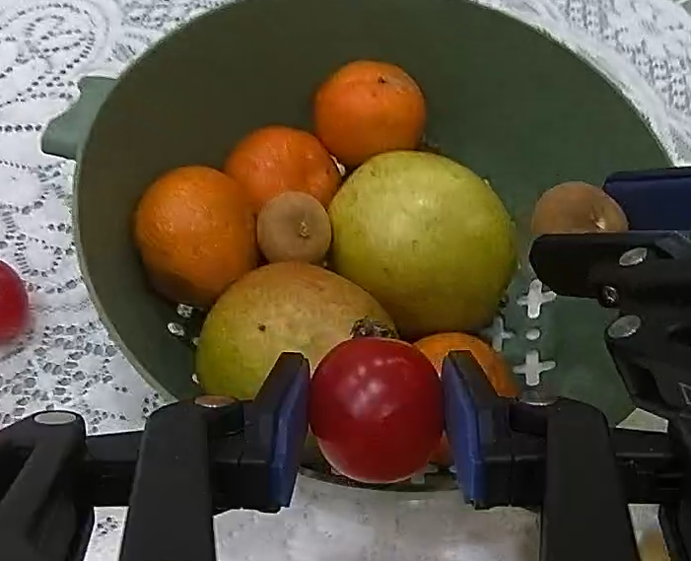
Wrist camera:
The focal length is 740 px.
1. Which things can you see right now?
Green bowl, orange fruits, yellow-green fruits, small brown round items, red round items, lace-patterned cloth, grippers
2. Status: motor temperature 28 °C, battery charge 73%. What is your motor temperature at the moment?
My motor temperature is 28 °C.
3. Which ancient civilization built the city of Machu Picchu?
The Inca
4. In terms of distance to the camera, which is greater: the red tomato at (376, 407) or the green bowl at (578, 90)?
green bowl
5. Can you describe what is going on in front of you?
My gripper is holding a shiny round red item over a green bowl with cross-shaped holes. The bowl holds several orange citrus-like fruits, two larger yellow-green fruits and a small brown round one. It sits on a white lace-patterned cloth, and another dark gripper at the right is by a second small brown round item.
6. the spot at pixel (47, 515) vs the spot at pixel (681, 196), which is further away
spot at pixel (681, 196)
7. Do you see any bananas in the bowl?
No, there are no bananas.
